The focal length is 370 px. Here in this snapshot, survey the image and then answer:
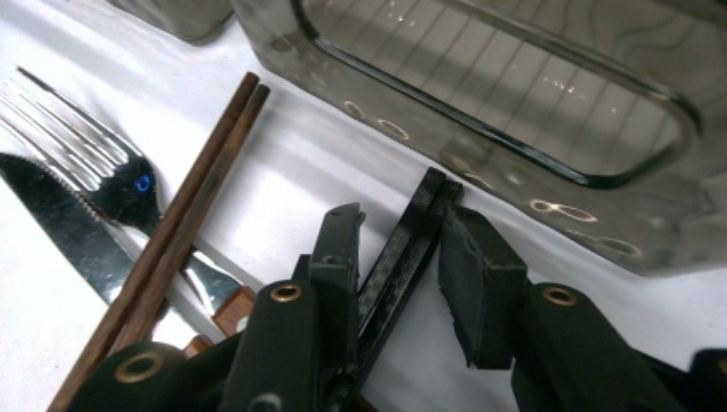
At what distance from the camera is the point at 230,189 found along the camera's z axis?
0.407ft

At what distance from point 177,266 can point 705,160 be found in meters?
0.13

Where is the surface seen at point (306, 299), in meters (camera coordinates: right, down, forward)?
(-0.010, 0.016, 0.064)

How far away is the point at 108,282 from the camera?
114 millimetres

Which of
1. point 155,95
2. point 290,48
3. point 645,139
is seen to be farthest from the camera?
point 155,95

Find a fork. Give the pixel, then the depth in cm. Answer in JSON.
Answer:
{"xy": [124, 198], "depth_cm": 12.4}

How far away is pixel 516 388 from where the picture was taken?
6.8 cm

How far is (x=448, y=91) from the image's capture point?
3.38 inches

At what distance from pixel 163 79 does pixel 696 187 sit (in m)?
0.16

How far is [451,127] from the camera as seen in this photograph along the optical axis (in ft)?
0.31

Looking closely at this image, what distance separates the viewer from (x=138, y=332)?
10.6 cm

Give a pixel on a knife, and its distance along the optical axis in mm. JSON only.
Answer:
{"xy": [59, 224], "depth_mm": 122}

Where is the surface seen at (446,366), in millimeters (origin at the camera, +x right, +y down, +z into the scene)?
(23, 45, 103)

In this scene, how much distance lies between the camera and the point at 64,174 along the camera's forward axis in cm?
12.9

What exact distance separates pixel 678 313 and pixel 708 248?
0.114 ft

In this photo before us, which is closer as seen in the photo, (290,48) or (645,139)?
(645,139)

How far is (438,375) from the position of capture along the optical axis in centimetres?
10.3

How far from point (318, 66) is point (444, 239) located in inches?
2.40

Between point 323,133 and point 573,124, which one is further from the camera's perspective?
point 323,133
